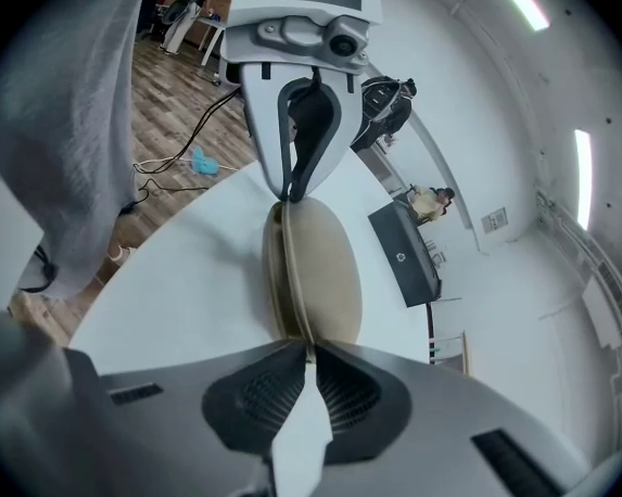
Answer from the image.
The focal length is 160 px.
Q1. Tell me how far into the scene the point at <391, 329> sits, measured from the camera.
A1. The point at <391, 329> has a depth from the camera of 27.7 cm.

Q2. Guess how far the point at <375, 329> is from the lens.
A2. The range from the camera to the point at <375, 329> is 24.4 cm.

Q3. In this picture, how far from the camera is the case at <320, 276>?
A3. Along the camera's viewing axis, the case at <320, 276> is 13.1 cm out.

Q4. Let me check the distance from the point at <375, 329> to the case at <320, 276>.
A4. The segment joining the point at <375, 329> and the case at <320, 276> has a length of 18.6 cm.

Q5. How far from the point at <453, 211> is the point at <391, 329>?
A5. A string stretched from the point at <391, 329> to the point at <453, 211> would measure 349.5 cm.

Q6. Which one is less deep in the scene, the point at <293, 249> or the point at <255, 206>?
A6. Of the point at <293, 249> and the point at <255, 206>, nearest the camera position is the point at <293, 249>.

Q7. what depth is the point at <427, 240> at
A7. Seen from the camera, the point at <427, 240> lies at a depth of 311.5 cm.

